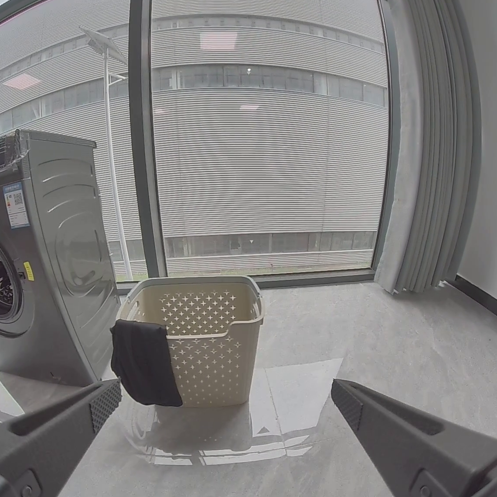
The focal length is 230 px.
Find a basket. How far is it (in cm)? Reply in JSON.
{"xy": [213, 318], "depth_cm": 77.9}
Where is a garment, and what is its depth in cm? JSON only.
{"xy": [140, 362], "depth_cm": 49.5}
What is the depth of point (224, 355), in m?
0.56
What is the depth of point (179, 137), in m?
1.06
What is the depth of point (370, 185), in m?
1.22
